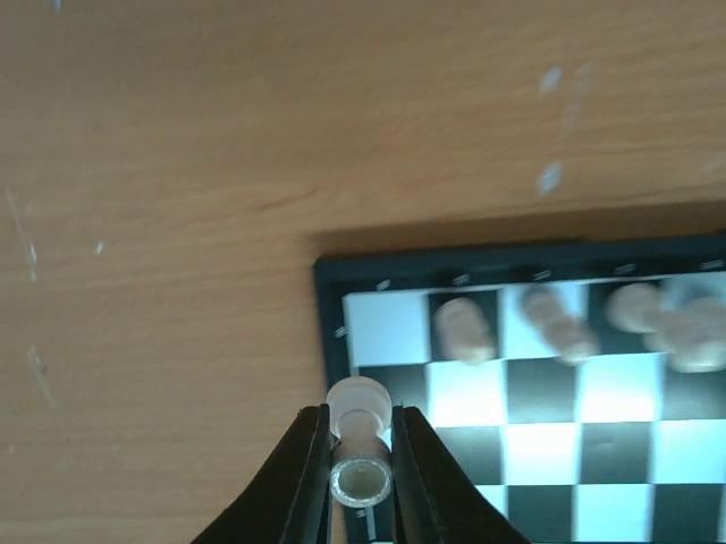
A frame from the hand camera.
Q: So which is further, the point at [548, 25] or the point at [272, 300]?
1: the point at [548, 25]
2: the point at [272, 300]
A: 2
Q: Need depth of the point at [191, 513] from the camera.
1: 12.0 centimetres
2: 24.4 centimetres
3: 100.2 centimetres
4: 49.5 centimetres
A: 2
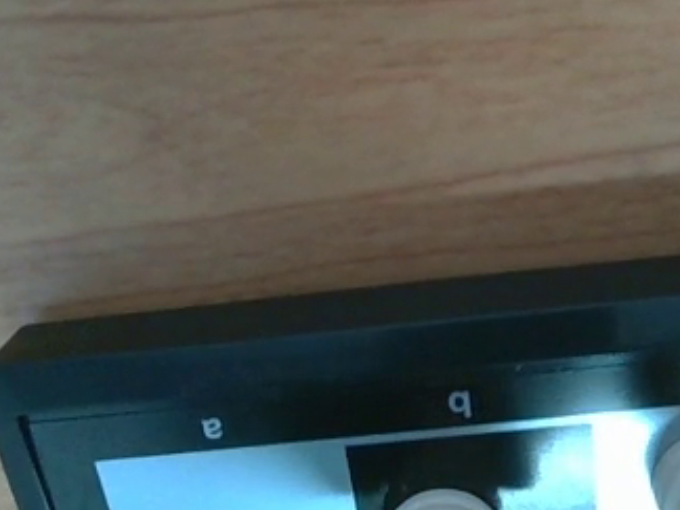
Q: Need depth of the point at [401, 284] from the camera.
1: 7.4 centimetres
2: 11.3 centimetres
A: 2
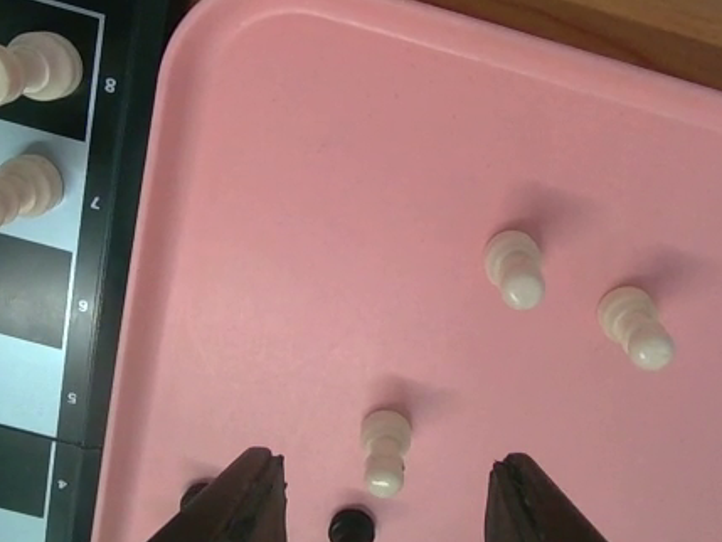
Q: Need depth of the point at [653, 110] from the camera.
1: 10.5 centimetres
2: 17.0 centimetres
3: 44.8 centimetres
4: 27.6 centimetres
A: 2
